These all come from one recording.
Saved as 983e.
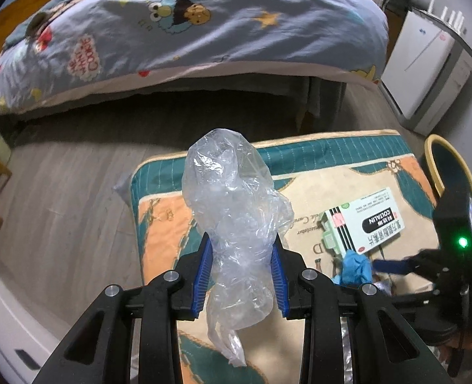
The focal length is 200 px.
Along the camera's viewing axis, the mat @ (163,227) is 23.7 cm out.
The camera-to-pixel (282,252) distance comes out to 9.4 cm.
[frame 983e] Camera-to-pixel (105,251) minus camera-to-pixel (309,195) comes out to 17.6 cm.
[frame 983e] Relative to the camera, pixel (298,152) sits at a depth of 28.5 cm.
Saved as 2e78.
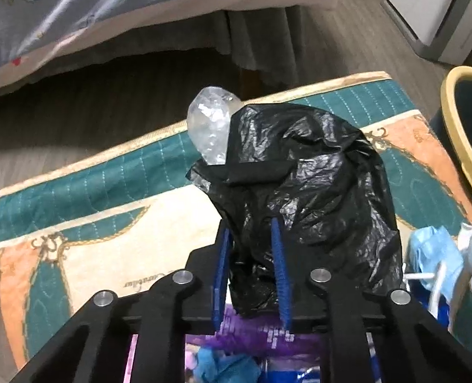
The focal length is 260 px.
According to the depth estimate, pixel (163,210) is 21.6 cm from the camera.
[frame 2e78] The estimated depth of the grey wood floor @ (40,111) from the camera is 56.5 cm.
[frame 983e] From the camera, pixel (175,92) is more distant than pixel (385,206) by 48.9 cm.
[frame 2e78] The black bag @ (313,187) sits 13.8 cm from the camera.
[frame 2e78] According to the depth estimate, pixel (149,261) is 20.1 cm from the camera.
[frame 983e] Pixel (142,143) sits 59.9 cm from the camera.
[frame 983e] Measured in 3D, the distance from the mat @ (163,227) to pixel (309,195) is 19.6 cm.
